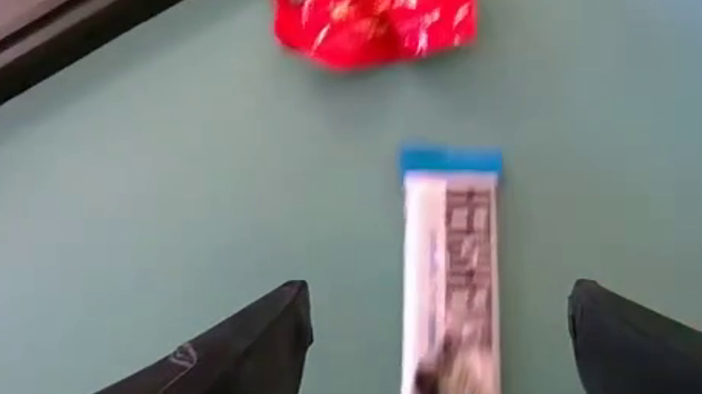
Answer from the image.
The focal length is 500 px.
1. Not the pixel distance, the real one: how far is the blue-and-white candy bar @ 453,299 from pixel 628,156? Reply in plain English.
Best guess: 3.0 inches.
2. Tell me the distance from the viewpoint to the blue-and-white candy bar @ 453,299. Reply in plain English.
I'd say 6.3 inches.
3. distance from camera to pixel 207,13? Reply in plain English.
Its depth is about 8.9 inches.
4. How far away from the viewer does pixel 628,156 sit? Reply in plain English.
Close to 6.2 inches.
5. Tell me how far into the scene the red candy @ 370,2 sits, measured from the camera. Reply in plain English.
7.3 inches from the camera.
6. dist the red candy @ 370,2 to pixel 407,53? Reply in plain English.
That's roughly 0.9 inches.
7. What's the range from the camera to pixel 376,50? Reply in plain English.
Roughly 7.1 inches.
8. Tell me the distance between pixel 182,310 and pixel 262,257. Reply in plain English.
That's roughly 1.4 inches.
